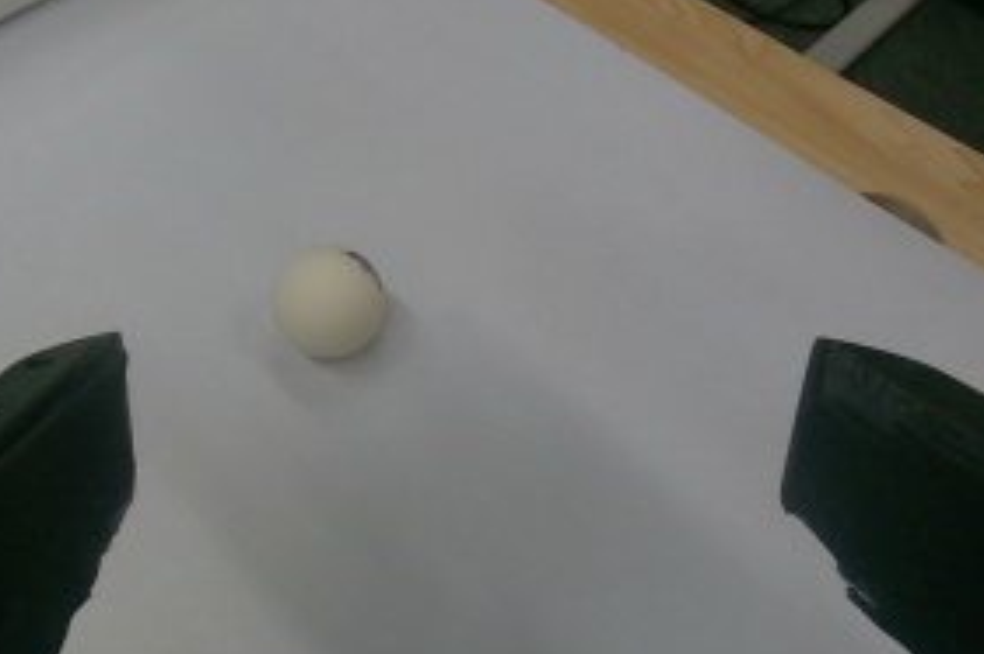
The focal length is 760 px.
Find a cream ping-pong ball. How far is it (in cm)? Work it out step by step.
Position in the image: (327, 292)
Edge pixels: (289, 263), (369, 342)
Apparent size = sqrt((369 - 289)^2 + (342 - 263)^2) = 112 px
Real size: about 3.8 cm
Depth = focal length * real size / apparent size = 760 * 3.8 / 112 = 25.8 cm
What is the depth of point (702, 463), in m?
0.274
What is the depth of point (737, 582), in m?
0.253
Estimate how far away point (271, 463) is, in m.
0.263
